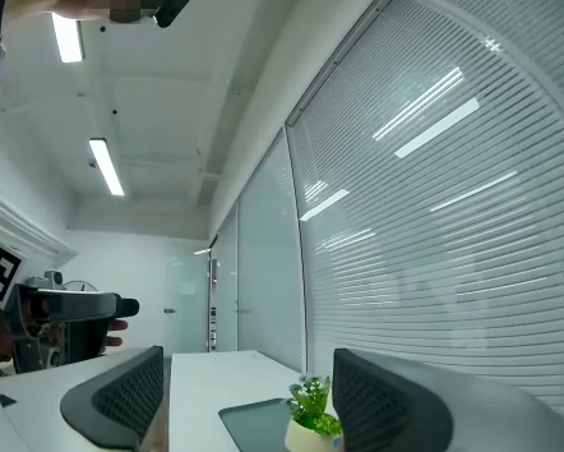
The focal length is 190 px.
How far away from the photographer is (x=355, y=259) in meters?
0.69

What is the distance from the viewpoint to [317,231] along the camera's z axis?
0.90 m

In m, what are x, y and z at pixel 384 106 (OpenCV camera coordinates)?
(0.365, -0.420, 0.617)

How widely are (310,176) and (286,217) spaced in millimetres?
279

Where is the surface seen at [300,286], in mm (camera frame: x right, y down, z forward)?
(95, 294, 921)

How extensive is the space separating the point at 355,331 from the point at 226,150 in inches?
108.05

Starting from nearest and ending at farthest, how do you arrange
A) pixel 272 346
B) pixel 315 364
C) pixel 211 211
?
pixel 315 364
pixel 272 346
pixel 211 211

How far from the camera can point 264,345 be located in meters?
1.18

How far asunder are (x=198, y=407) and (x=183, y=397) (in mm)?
92

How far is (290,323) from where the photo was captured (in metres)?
0.96

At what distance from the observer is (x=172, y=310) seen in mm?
3043

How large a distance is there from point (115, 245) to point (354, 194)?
13.467 ft

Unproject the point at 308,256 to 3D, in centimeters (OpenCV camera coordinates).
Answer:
(12.8, 14.3, 93.5)

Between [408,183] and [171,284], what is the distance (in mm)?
3830

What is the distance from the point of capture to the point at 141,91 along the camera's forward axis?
1596 millimetres

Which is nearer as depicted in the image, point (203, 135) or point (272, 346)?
point (272, 346)

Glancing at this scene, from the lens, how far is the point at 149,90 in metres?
1.62

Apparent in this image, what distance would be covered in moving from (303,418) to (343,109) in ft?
3.47

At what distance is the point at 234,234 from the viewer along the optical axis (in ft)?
6.98

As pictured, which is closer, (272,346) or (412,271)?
(412,271)

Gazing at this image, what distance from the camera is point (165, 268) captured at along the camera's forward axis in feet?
10.60

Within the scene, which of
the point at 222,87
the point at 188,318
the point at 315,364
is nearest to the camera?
the point at 315,364

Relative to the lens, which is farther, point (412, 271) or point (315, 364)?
point (315, 364)
